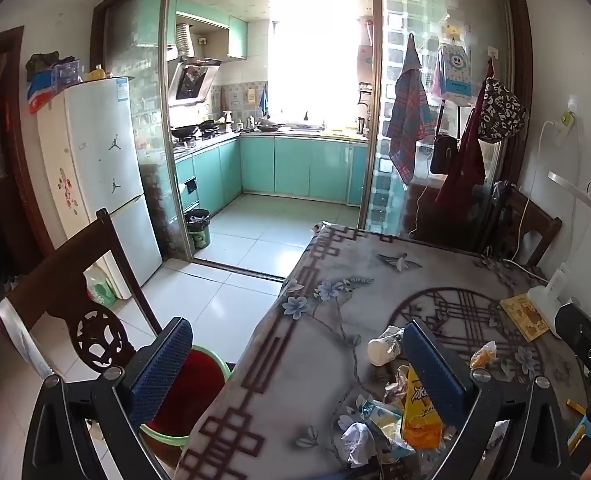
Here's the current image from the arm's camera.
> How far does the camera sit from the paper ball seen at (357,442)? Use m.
about 0.243 m
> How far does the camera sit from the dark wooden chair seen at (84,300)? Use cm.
about 43.4 cm
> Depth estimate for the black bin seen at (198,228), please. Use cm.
about 195.6 cm
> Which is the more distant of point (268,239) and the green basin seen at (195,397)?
point (268,239)
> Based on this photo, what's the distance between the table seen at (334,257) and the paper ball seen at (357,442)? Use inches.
about 19.5 in
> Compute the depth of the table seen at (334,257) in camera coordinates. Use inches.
about 27.2 in
